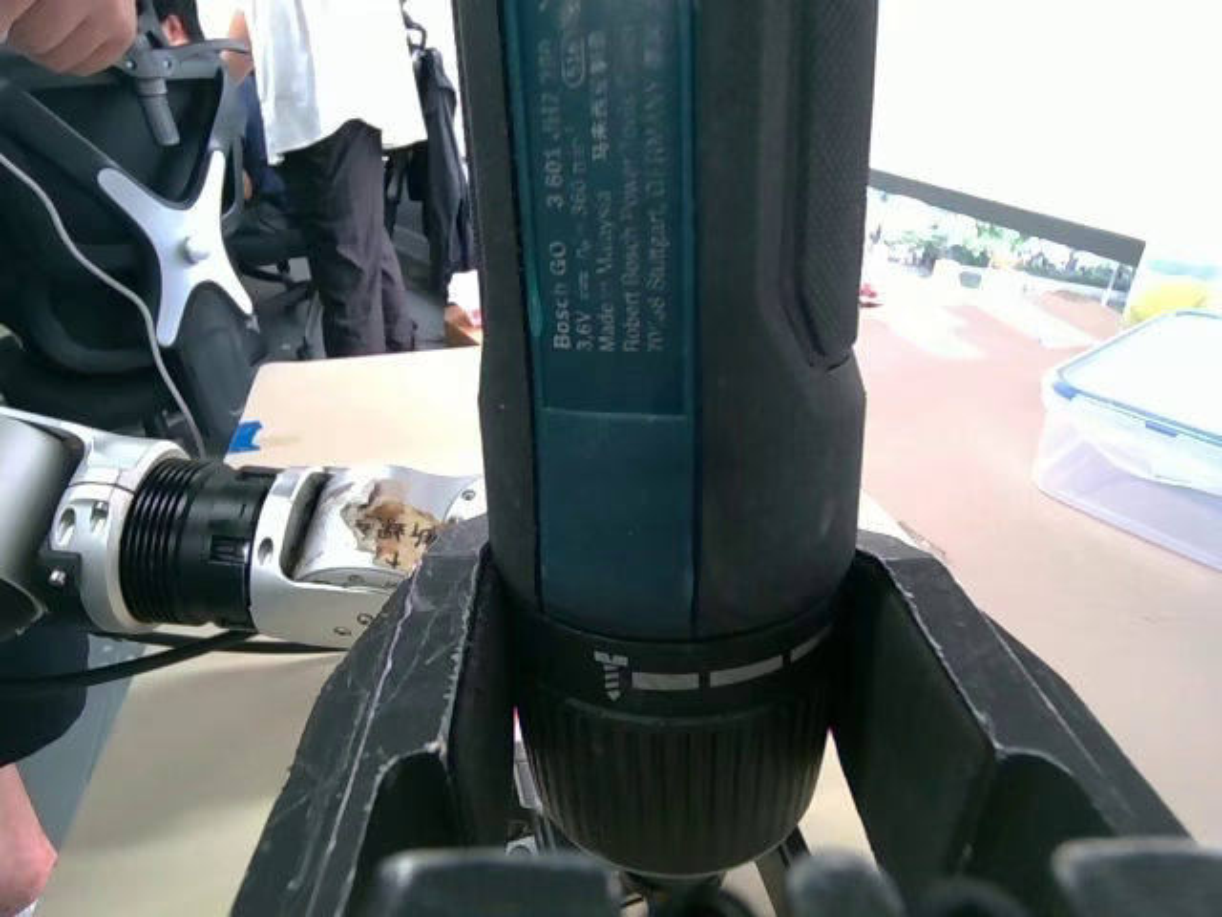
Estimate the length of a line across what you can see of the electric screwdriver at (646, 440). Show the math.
Real size: about 3.5 cm
Edges: (484, 440), (862, 440)
Size in the image = 862 - 484 = 378 px
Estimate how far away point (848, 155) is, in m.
0.062
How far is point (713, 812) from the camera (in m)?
0.079
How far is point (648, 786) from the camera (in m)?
0.077
